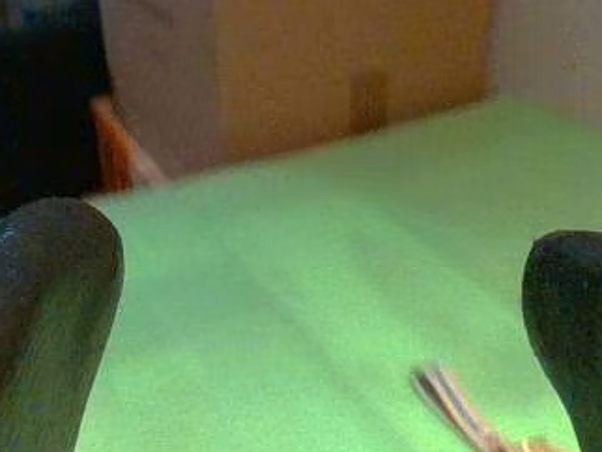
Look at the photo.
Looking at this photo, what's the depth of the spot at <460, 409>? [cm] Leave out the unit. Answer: 41.3
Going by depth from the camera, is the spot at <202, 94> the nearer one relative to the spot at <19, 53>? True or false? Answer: true
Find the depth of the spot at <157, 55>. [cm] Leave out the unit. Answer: 76.7
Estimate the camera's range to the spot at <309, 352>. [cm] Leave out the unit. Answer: 45.3
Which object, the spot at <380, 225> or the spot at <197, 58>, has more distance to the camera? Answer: spot at <197, 58>
